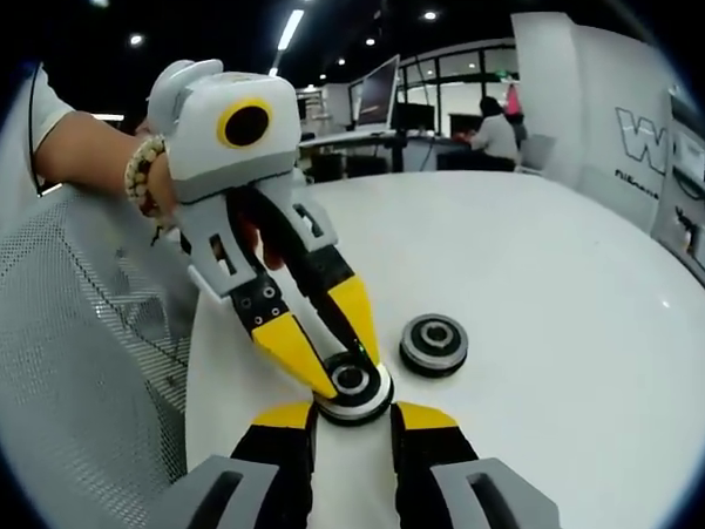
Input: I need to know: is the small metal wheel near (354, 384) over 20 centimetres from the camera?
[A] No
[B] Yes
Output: A
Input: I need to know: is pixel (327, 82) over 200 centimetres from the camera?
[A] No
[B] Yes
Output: B
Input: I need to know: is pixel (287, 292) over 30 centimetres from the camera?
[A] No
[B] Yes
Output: A
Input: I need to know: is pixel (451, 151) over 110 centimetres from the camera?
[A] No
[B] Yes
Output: B
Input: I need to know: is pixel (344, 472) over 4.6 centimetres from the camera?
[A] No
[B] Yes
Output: B
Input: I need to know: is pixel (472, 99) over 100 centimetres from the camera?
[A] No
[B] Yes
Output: B
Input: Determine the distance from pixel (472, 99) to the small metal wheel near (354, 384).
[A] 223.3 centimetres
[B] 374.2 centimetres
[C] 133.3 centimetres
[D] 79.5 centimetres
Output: B
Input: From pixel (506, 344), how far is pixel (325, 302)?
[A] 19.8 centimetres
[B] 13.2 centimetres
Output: B
